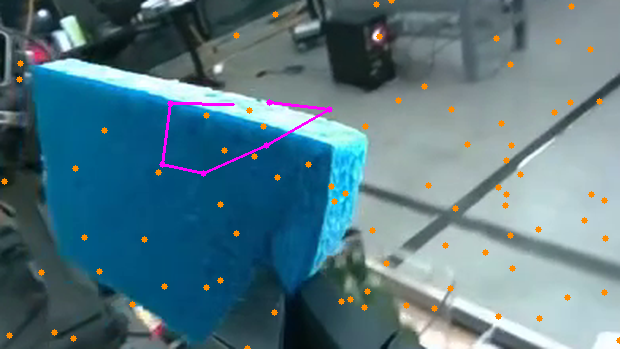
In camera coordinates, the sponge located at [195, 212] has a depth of 11.2 centimetres.
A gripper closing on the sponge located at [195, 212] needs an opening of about 5.6 centimetres.
